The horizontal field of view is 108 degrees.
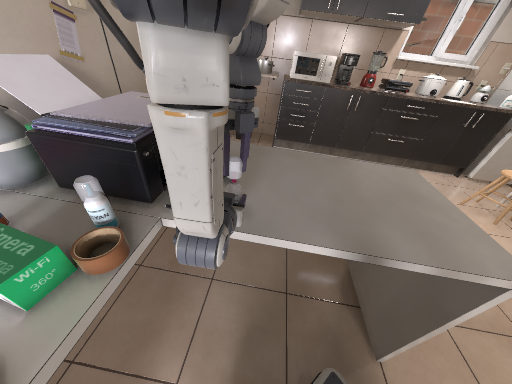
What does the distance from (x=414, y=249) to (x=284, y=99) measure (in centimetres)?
232.5

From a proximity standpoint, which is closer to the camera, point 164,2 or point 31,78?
point 164,2

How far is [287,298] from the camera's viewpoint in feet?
3.523

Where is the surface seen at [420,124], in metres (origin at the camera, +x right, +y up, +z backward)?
(2.067, 0.848, -2.342)

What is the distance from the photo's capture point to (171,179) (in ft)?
0.626

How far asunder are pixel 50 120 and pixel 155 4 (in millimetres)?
502

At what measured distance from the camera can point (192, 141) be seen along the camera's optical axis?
0.164m

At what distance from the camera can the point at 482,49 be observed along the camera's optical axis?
7.594 feet

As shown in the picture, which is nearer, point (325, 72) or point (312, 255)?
point (312, 255)

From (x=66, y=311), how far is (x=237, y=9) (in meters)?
0.450

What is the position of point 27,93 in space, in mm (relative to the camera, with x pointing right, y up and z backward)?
(-604, 260, -493)

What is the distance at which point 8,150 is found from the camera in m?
0.439

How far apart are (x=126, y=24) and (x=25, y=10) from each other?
452 mm

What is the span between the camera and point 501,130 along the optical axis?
234.2cm

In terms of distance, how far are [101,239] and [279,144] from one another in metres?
2.640

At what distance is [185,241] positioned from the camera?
0.252 m

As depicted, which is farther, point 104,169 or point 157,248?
point 157,248

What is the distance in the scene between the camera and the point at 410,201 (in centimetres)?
65.6

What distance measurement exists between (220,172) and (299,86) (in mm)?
2483

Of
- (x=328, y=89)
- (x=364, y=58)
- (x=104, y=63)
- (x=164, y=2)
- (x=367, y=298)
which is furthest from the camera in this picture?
(x=364, y=58)

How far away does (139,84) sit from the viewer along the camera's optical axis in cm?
107.1

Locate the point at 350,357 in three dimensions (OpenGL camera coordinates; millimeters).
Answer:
(450, -788, -888)

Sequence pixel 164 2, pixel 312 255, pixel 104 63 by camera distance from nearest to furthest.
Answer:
pixel 164 2
pixel 104 63
pixel 312 255
